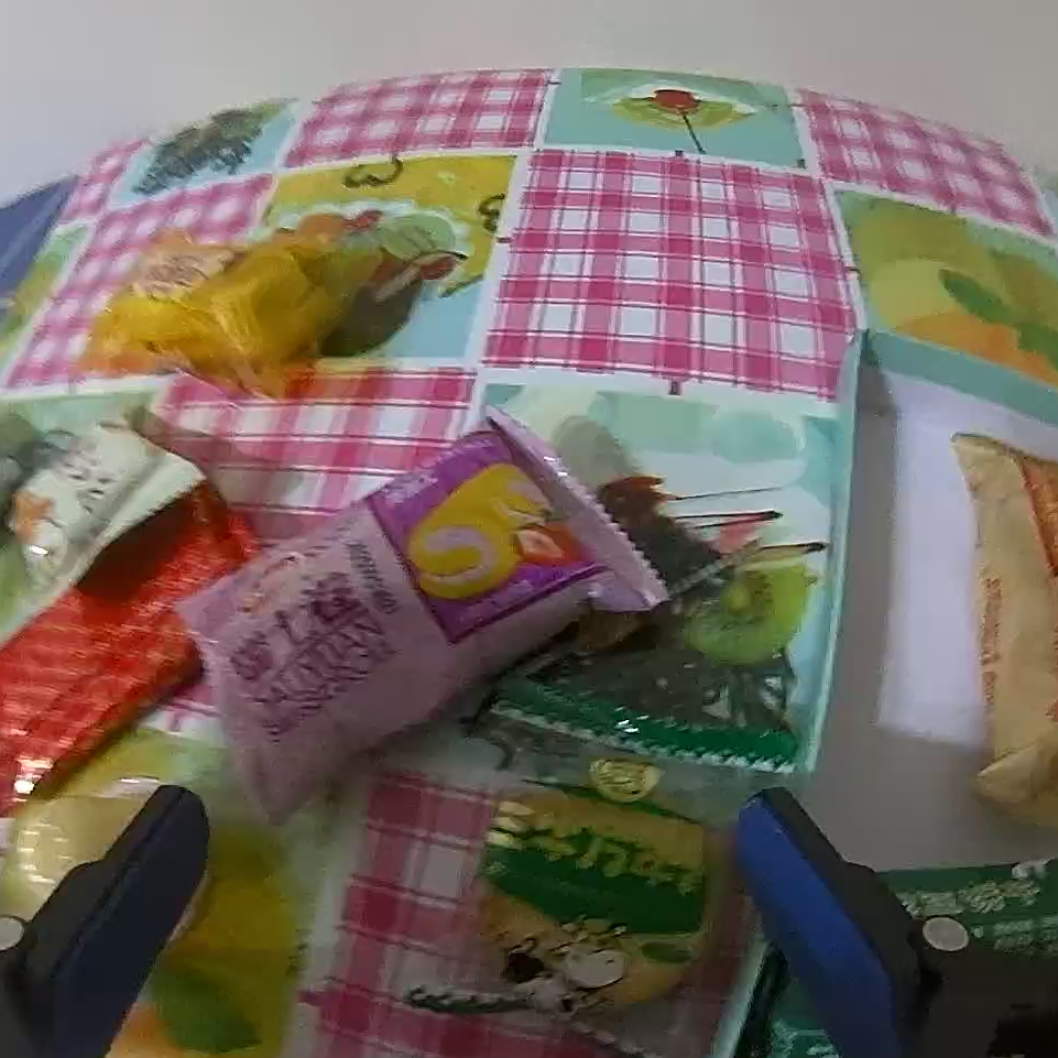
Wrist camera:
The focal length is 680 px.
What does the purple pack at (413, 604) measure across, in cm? 4.9 cm or so.
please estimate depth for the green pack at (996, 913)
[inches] It's roughly 3.4 in from the lens.
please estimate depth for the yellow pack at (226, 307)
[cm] Roughly 18.7 cm.
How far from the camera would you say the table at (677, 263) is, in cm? I'd estimate 20.8 cm.
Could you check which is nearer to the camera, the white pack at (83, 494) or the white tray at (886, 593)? The white tray is closer to the camera.
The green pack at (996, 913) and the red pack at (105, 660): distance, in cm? Looks like 22.8 cm.
